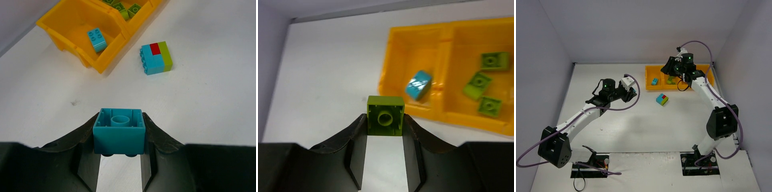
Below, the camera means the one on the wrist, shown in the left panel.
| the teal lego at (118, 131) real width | 3 cm |
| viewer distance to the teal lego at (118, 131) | 10 cm |
